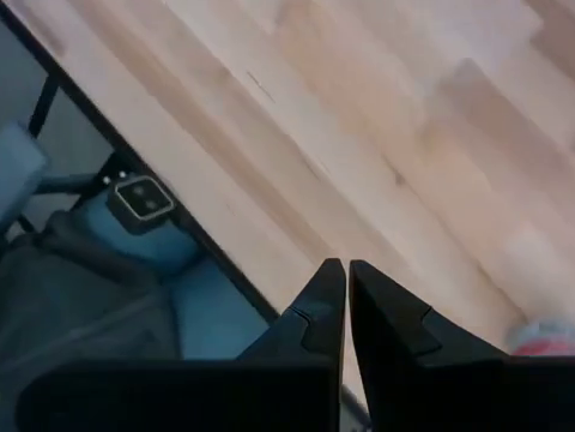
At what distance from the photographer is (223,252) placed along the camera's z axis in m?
0.40

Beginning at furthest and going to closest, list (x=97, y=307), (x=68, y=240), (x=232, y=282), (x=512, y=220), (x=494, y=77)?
1. (x=68, y=240)
2. (x=97, y=307)
3. (x=232, y=282)
4. (x=512, y=220)
5. (x=494, y=77)

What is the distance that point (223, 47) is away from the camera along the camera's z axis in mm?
334

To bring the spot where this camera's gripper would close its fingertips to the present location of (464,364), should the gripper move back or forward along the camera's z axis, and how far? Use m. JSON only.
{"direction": "back", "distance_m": 0.054}

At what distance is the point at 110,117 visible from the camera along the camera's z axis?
1.380ft

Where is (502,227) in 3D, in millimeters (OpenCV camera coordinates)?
(155, 8, 271)

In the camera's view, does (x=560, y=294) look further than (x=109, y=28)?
No

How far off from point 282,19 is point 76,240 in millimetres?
553

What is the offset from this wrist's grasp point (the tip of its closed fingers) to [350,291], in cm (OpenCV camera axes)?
(-0.3, 0.0, -1.4)

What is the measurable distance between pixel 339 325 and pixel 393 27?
25.6 centimetres

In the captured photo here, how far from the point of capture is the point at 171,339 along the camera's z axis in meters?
0.66

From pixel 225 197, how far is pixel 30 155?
1.115 feet

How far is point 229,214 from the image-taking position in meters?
0.39

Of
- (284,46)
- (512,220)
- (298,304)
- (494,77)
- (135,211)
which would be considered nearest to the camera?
(298,304)

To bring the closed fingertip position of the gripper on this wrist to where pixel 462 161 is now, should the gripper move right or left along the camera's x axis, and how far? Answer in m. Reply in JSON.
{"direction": "right", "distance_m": 0.107}

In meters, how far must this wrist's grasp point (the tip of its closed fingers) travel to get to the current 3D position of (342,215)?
0.22

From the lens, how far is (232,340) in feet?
2.21

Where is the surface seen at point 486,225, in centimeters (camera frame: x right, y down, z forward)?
(14.6, 0.7, 27.6)

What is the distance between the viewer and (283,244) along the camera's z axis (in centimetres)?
36.6

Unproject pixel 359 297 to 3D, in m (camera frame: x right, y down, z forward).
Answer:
(0.016, 0.018, 0.086)

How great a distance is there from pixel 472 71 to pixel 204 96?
22.5cm

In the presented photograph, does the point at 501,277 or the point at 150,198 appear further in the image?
the point at 150,198

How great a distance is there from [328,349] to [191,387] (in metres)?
0.03

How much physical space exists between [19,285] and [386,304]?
0.69 metres

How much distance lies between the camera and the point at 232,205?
37.9 cm

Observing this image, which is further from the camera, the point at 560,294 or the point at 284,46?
the point at 284,46

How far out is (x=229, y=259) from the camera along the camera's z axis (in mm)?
402
